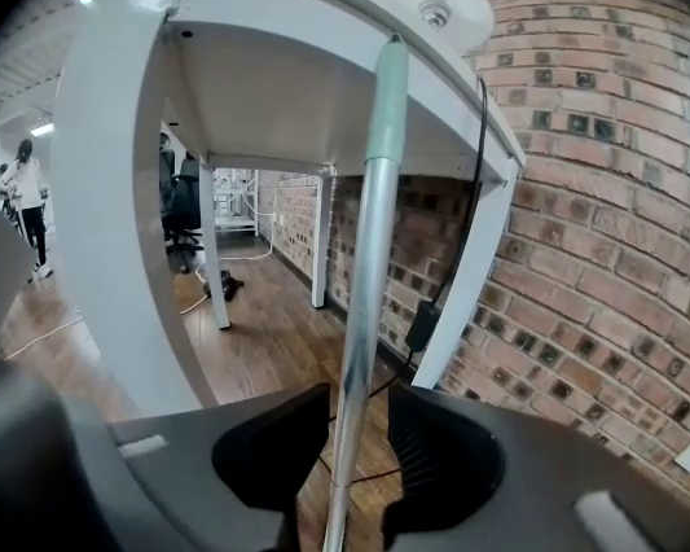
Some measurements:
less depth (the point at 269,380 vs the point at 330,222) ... the point at 269,380
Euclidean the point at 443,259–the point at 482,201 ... 21.4 cm
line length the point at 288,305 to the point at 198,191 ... 127.1 cm
